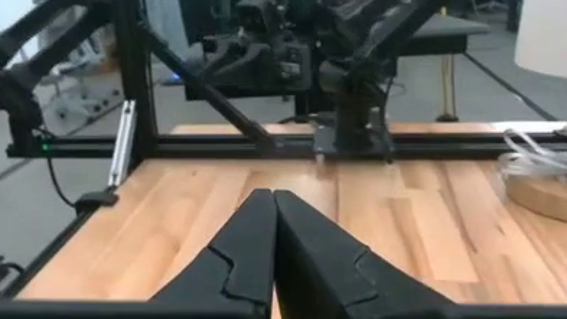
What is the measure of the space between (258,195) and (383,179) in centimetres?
62.0

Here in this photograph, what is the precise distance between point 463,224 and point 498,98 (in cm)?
326.1

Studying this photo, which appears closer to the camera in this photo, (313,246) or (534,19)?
(313,246)

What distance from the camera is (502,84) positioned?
12.621 ft

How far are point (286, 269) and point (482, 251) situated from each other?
499 mm

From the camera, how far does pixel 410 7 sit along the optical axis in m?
0.741

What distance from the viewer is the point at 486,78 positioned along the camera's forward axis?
406.9 centimetres

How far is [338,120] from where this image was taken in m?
0.779

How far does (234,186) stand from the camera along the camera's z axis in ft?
2.300

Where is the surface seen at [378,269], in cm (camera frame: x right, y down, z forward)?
(1.4, 1.6, 7.1)

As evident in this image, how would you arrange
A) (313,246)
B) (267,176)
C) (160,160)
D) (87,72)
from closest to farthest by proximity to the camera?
(313,246) < (267,176) < (160,160) < (87,72)

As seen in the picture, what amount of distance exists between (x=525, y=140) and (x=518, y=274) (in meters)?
0.256

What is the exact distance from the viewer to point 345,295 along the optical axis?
6.4 cm

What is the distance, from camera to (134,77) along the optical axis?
770 mm

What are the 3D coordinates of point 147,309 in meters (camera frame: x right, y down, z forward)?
(-0.010, 0.011, 0.035)

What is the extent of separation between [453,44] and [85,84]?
4.280 m

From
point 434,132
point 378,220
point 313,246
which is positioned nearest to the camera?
point 313,246

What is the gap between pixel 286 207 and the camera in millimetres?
96

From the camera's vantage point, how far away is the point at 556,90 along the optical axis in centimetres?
364.6

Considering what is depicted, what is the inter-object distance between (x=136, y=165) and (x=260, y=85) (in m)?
0.316

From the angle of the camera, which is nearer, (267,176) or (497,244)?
(497,244)

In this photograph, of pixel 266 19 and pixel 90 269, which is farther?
pixel 266 19

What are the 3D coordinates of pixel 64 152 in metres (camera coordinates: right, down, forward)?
(-0.413, -0.013, 0.844)
